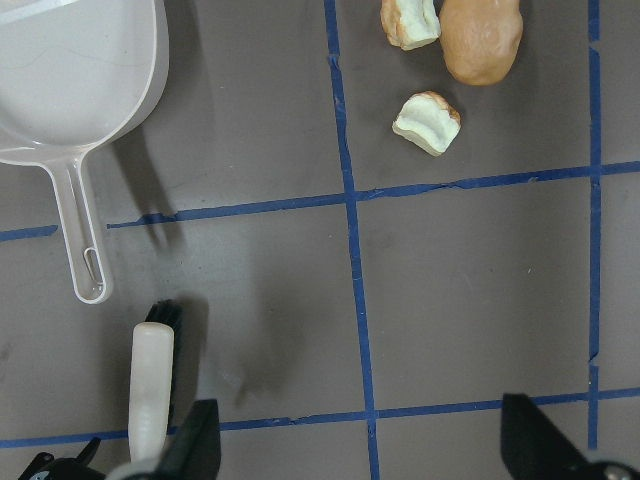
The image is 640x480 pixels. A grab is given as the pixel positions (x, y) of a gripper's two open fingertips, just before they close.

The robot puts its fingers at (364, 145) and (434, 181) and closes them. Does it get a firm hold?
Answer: No

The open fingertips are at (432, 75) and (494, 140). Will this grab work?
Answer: No

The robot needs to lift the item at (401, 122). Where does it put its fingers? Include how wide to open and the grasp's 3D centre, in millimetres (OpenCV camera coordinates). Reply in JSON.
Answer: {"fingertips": [[392, 99], [460, 142]], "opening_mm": 76, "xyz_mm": [97, -110, 433]}

